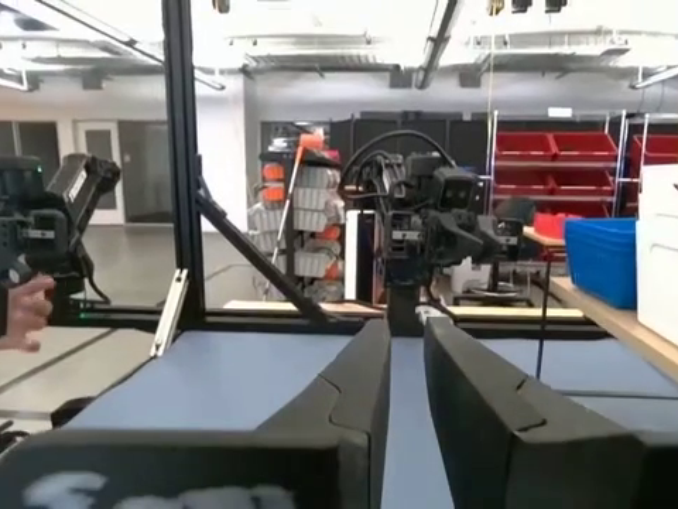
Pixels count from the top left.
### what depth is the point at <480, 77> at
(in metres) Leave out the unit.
4.503

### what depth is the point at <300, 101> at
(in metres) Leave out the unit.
4.707

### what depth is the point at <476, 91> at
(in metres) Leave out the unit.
4.520

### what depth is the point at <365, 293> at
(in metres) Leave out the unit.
2.502

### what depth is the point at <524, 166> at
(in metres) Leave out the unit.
3.617

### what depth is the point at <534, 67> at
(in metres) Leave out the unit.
4.288

